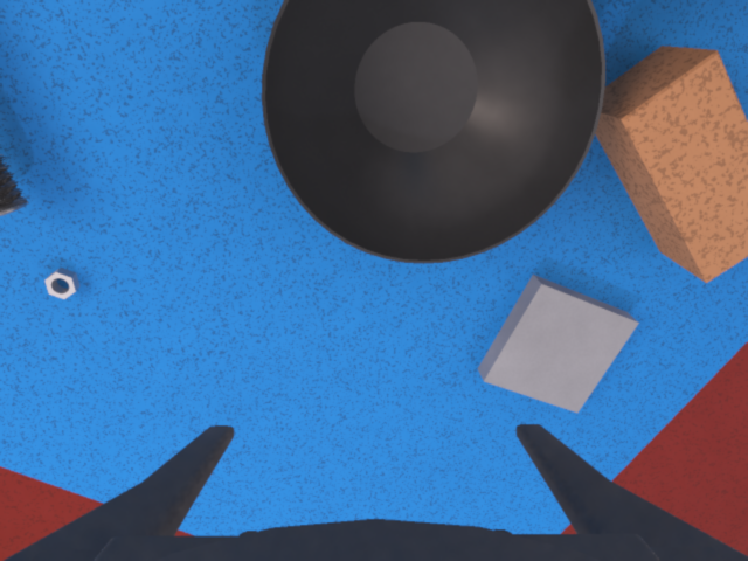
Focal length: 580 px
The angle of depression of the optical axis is 65 deg.
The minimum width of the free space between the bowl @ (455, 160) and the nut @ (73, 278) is 97 millimeters.
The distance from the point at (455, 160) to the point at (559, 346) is 93 millimeters.
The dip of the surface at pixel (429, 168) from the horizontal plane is 39 deg.
